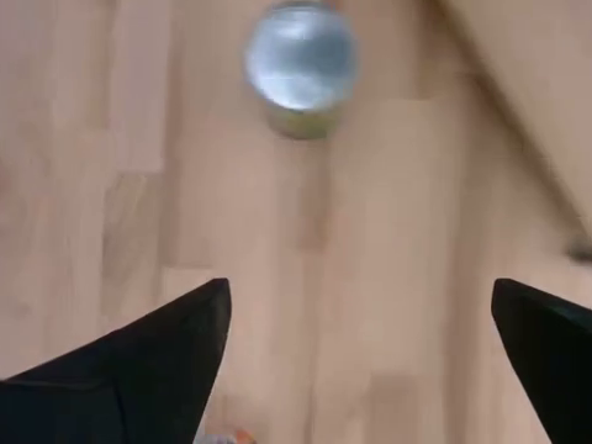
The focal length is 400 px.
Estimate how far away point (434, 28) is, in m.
0.349
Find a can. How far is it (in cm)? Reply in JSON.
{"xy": [301, 61], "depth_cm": 24.9}
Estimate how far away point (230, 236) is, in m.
0.343
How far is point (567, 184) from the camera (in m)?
0.316
